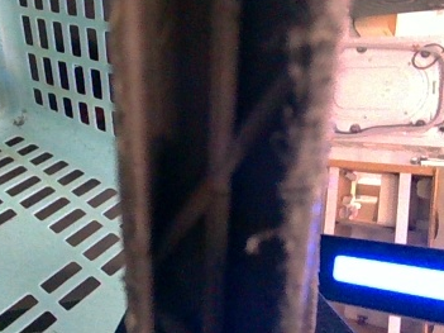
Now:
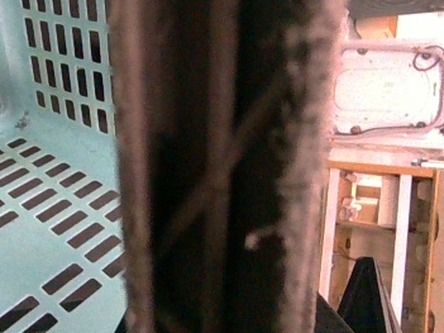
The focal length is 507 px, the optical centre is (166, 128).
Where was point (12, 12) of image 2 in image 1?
[9, 9]
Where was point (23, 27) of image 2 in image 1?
[20, 24]
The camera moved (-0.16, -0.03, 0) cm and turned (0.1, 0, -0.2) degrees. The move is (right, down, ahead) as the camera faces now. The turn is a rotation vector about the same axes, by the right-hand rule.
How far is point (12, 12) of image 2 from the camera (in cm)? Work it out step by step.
Match in image 1: (9, 9)
Lens distortion: small
With the camera's turn undone = (9, 9) rotated by (-0.1, 0, 0.2) degrees = (9, 9)
Parallax in x = 9 - 12 = -3 px, too small to triangulate
Estimated depth: about 16.3 cm
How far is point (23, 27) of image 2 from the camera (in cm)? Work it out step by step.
Match in image 1: (20, 24)
Lens distortion: small
With the camera's turn undone = (20, 24) rotated by (-0.1, 0, 0.2) degrees = (20, 24)
Parallax in x = 20 - 23 = -3 px, too small to triangulate
Estimated depth: about 16.4 cm
